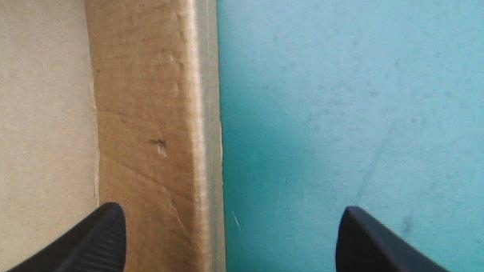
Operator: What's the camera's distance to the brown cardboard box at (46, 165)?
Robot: 22.3 cm.
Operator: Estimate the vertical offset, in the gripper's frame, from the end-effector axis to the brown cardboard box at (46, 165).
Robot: 2.5 cm down.
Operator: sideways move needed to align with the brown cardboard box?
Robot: 10.3 cm left.
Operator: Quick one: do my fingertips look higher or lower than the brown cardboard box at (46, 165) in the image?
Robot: Lower.
